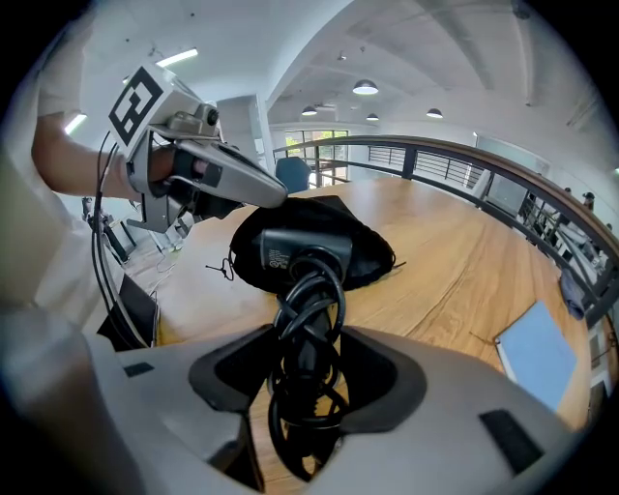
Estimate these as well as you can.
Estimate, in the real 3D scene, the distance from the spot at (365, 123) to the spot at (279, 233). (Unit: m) 7.056 m
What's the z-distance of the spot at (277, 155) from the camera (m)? 3.203 m
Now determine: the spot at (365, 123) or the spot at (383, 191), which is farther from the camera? the spot at (365, 123)
